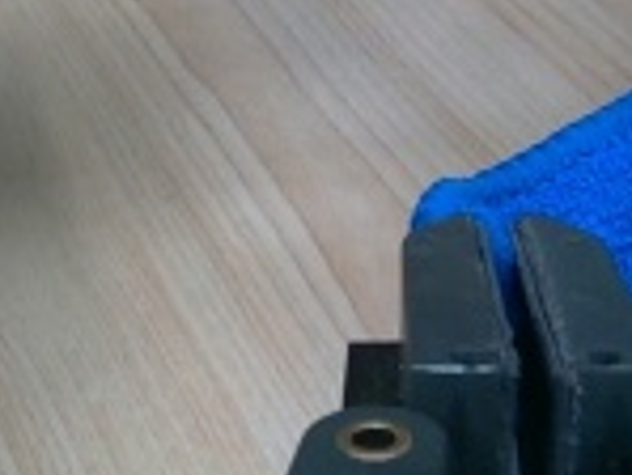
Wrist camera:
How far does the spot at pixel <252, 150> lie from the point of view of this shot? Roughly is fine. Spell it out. Twenty centimetres
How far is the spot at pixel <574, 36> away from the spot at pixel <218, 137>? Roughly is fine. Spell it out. Eight centimetres
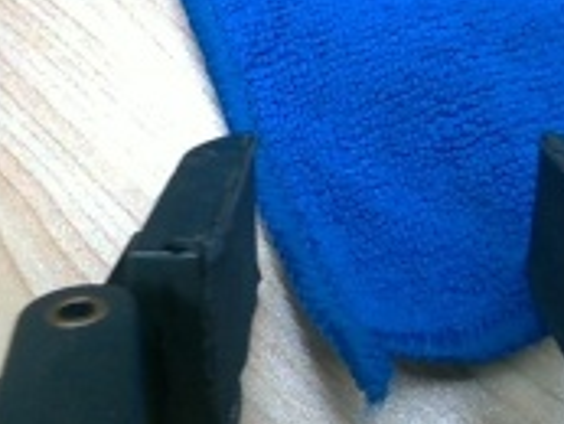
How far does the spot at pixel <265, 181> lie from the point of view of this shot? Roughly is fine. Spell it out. Eleven centimetres
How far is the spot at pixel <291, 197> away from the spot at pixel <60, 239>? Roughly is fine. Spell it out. Four centimetres
